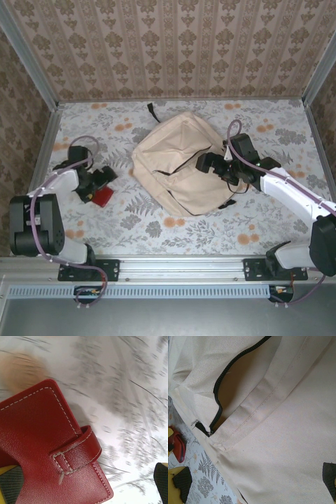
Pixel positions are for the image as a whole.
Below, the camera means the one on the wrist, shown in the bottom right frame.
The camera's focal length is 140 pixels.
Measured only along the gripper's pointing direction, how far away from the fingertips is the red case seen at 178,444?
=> approximately 27.1 cm
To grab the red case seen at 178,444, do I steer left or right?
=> left
